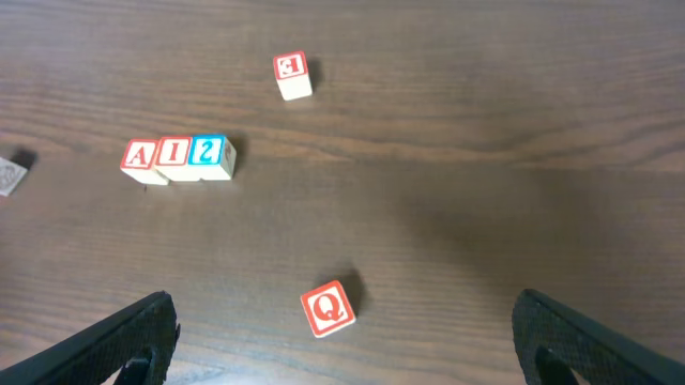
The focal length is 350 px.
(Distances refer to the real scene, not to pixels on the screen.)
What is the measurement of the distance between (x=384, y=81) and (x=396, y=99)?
25 millimetres

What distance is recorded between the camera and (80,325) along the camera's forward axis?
28.2cm

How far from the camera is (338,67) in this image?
359mm

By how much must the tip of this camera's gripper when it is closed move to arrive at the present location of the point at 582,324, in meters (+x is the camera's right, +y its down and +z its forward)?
(0.050, -0.007, -0.024)

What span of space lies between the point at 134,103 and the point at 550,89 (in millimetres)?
420

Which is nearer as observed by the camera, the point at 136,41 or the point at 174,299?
the point at 174,299

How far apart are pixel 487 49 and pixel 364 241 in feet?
0.770

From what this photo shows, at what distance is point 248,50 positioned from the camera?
0.379 m

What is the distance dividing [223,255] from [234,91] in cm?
17.1

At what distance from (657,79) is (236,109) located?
1.318ft

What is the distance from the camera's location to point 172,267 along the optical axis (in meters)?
0.294

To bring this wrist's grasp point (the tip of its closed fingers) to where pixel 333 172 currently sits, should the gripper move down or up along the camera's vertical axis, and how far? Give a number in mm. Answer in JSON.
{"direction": "up", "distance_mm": 51}

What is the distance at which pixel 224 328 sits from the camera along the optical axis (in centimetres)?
27.1

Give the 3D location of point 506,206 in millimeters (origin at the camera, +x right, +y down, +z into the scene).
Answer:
(139, 13, 288)

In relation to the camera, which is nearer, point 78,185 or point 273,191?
point 273,191

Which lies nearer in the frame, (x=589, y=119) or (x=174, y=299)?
(x=174, y=299)

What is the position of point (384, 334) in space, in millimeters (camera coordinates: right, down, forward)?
(34, 107, 260)

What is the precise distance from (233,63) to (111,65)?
5.68 inches

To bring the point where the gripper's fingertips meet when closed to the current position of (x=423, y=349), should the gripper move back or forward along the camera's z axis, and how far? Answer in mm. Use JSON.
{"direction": "forward", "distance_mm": 159}

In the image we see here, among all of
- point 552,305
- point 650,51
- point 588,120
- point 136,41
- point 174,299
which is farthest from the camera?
point 136,41

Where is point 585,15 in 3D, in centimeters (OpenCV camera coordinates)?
(25.6, -18.2, 35.6)

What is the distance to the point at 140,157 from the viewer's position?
0.992 ft

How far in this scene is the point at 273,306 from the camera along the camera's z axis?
27.4 cm

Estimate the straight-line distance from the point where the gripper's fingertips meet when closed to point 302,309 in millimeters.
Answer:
188

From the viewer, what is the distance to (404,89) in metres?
0.341

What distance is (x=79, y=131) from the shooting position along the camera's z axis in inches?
14.09

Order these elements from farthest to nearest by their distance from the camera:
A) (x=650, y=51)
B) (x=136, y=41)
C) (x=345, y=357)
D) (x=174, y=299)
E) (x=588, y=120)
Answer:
(x=136, y=41)
(x=650, y=51)
(x=588, y=120)
(x=174, y=299)
(x=345, y=357)
